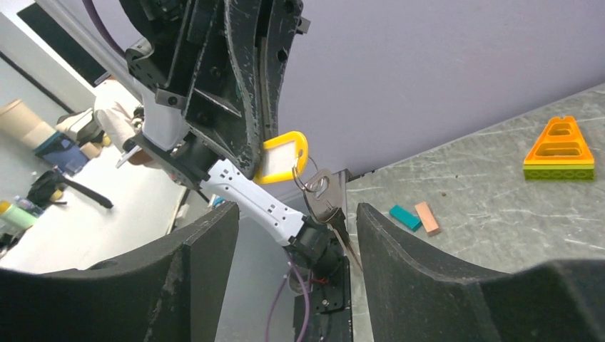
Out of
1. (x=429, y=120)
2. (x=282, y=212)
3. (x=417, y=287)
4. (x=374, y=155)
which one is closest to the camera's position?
(x=417, y=287)

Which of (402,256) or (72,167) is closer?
(402,256)

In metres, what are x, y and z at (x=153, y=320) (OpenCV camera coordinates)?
(-0.035, 0.034, 0.069)

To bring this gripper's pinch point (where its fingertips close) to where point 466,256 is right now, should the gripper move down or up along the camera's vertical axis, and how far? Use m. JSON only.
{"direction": "down", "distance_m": 0.132}

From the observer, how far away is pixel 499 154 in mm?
647

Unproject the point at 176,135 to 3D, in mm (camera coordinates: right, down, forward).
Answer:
(-200, -52, 470)

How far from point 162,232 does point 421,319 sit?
306.5cm

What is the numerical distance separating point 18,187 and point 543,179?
3.021m

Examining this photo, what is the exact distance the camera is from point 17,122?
2.253 metres

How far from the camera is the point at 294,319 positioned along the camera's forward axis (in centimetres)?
62.8

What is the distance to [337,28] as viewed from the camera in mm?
630

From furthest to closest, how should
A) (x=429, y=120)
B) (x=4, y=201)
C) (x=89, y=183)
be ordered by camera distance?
(x=89, y=183) → (x=4, y=201) → (x=429, y=120)

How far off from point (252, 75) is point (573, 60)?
77.4 cm

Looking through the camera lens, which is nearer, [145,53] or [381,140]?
[145,53]

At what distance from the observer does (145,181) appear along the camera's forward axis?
9.379ft

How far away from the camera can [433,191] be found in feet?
2.203

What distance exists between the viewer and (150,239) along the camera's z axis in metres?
2.633

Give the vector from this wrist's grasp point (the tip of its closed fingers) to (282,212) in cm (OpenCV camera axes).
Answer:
(-4.1, 6.1, 42.3)

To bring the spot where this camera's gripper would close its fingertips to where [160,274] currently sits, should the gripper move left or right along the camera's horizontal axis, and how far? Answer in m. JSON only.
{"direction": "left", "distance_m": 0.029}

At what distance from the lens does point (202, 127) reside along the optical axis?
0.199m

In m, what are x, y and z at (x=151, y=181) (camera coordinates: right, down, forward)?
(-1.483, 0.112, 2.921)

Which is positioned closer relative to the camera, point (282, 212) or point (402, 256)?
point (402, 256)

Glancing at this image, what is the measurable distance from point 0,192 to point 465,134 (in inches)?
112.77

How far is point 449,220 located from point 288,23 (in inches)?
21.06

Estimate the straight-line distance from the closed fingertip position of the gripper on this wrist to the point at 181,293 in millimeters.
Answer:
73

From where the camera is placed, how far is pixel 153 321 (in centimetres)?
6.9

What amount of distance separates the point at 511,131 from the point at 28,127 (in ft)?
9.919
